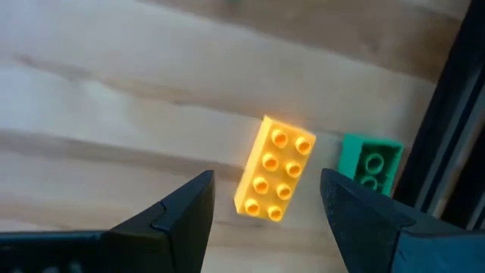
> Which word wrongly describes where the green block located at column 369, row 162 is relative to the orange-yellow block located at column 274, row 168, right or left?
Left.
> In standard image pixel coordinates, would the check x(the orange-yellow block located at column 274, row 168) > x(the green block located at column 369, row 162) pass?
No.
